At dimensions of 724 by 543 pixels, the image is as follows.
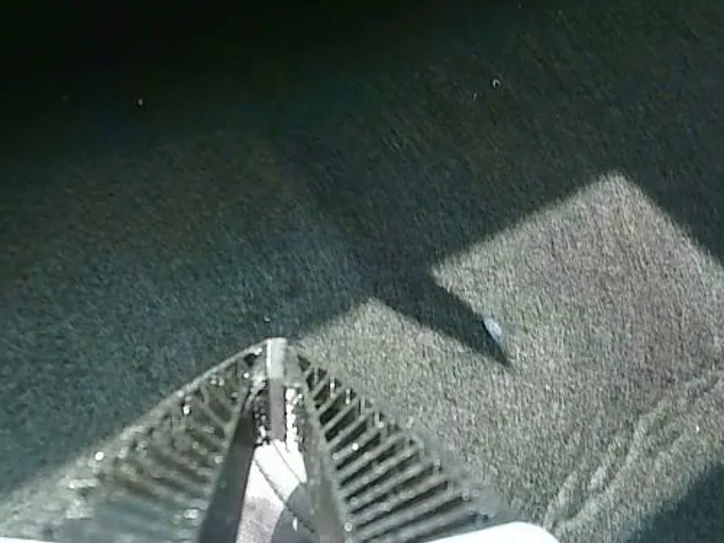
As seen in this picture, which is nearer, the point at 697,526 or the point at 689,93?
the point at 697,526

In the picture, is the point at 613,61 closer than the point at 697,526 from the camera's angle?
No

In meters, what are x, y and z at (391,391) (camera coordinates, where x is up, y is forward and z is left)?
(-0.039, 0.216, -0.010)

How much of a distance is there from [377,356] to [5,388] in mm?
113

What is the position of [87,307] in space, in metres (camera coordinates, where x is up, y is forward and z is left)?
(-0.011, 0.204, 0.086)

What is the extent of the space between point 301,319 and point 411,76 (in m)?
0.12

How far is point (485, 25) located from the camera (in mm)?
303

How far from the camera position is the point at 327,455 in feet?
0.33

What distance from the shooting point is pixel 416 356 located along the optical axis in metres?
0.22

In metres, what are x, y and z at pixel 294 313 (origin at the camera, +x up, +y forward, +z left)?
(-0.014, 0.220, 0.023)

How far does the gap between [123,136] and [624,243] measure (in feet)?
0.65

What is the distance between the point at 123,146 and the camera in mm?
232

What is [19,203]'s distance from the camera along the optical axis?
8.43 inches

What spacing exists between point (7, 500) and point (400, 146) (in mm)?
178

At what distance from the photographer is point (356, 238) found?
9.40 inches

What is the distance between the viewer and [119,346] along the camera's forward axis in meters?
0.20

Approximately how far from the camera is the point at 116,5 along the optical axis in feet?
0.85

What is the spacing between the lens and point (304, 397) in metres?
0.12

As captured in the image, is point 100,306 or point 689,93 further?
point 689,93

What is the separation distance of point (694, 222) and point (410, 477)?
9.19 inches

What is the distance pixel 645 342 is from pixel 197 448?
0.20 metres
